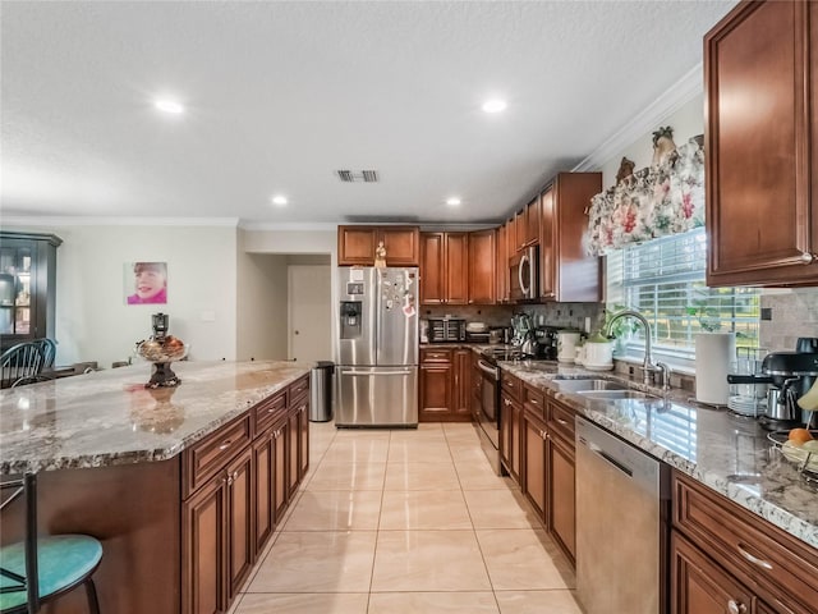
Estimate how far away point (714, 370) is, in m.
1.613
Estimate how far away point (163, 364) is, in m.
2.066
